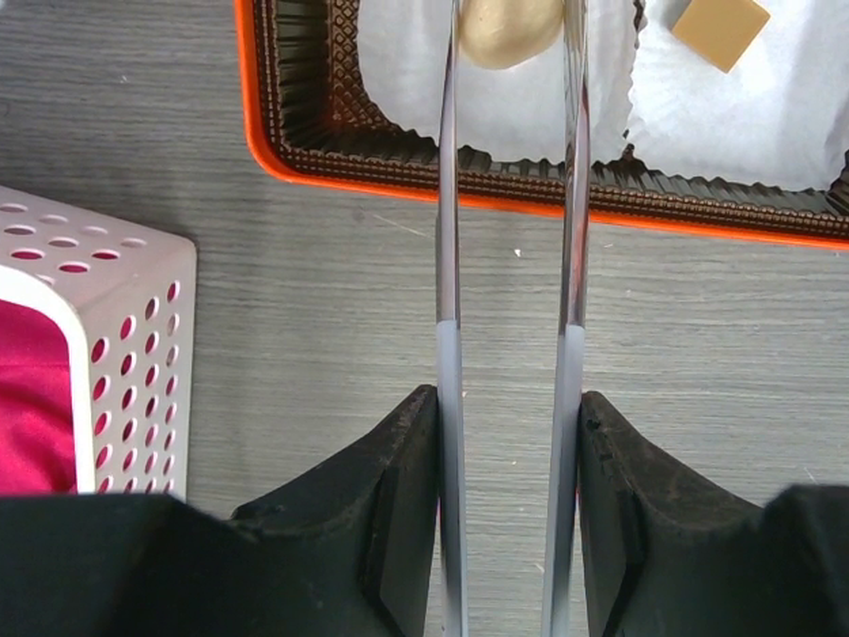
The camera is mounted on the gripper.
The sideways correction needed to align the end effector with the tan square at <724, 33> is sixty-nine millimetres to the right.
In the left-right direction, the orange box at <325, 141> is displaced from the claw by fifty-nine millimetres to the left.
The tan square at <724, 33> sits one hundred eighty-five millimetres from the camera.
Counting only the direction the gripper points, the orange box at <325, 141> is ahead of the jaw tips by eighty-seven millimetres.
